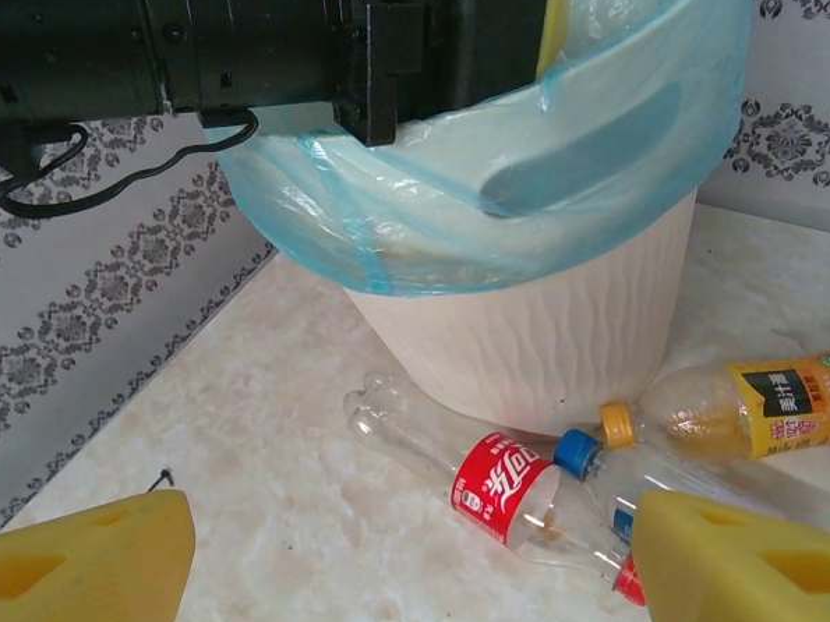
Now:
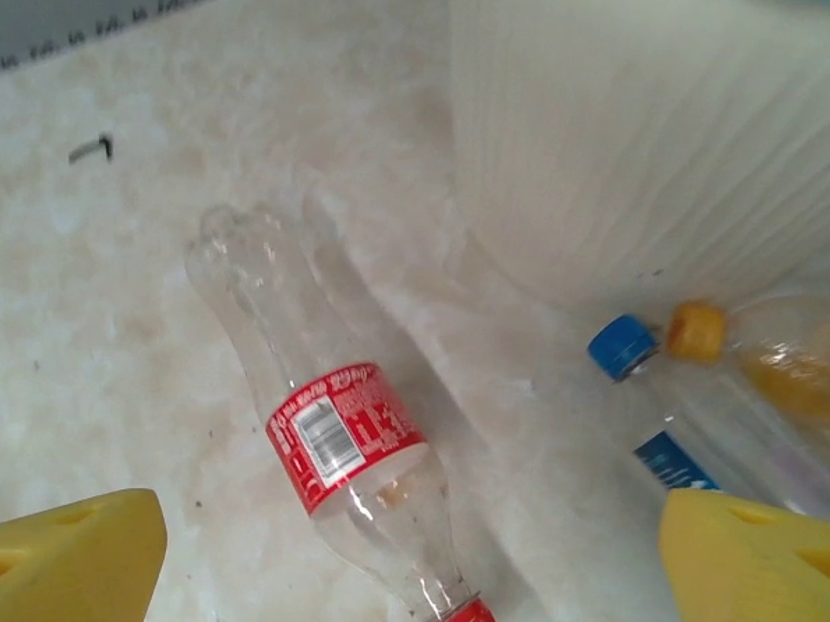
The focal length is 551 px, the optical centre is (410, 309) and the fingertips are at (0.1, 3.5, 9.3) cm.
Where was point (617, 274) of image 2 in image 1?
[539, 411]
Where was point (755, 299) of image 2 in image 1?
[644, 387]
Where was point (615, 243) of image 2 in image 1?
[522, 396]
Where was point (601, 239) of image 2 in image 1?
[512, 398]
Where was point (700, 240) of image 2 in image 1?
[569, 377]
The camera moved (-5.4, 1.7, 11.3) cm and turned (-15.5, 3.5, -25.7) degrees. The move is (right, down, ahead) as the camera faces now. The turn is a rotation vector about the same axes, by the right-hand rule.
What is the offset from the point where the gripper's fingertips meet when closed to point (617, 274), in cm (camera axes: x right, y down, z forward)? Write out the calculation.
In image 1: (539, 411)
Lens distortion: small
Without the rotation = (539, 411) rotated by (15.5, -3.5, 25.7) degrees = (480, 302)
Shift in x = 480 − 617 = -137 px
Pixels from centre = 480 − 410 = 70 px
Depth = (focal length × move right − pixels from centre × move ahead) / shift = (551 × (-5.4) − 70 × 11.3) / (-137) = (-2975.4 − 791) / (-137) = -3766.4 / (-137) = 27.5 cm
Right of the camera = (x − centre x) × depth / focal length = (617 − 410) × 27.5 / 551 = 10.3 cm
Down from the camera = (y − centre y) × depth / focal length = (274 − 309) × 27.5 / 551 = -1.7 cm
From the fingertips = (right, down, depth) − fingertips = (10.3, -1.7, 27.5) − (0.1, 3.5, 9.3) = (10.2, -5.2, 18.2) cm
Is that point where the fingertips would close? no
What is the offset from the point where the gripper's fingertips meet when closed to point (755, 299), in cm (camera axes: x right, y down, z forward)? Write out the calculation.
In image 1: (644, 387)
Lens distortion: small
Without the rotation = (644, 387) rotated by (15.5, -3.5, 25.7) degrees = (579, 324)
Shift in x = 579 − 755 = -176 px
Pixels from centre = 579 − 410 = 169 px
Depth = (focal length × move right − pixels from centre × move ahead) / shift = (551 × (-5.4) − 169 × 11.3) / (-176) = (-2975.4 − 1909.7) / (-176) = -4885.1 / (-176) = 27.8 cm
Right of the camera ≈ 17.6 cm
Down from the camera ≈ -0.6 cm
From the fingertips = (right, down, depth) − fingertips = (17.6, -0.6, 27.8) − (0.1, 3.5, 9.3) = (17.5, -4.1, 18.5) cm
Is that point where the fingertips would close? no
